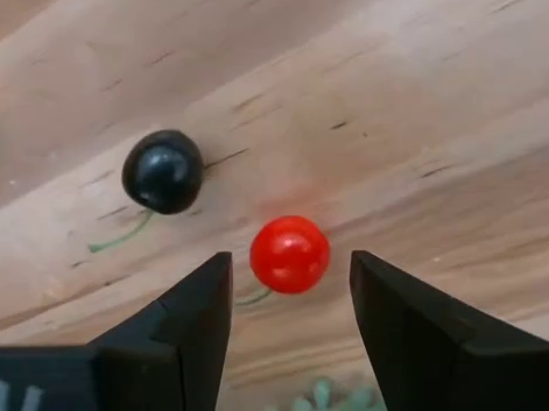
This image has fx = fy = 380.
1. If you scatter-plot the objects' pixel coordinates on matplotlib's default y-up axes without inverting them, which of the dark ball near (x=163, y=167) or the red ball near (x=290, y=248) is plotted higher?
the red ball
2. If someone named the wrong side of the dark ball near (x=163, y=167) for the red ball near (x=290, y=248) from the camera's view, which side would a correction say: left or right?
right
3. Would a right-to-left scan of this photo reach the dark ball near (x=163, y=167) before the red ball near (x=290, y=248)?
no
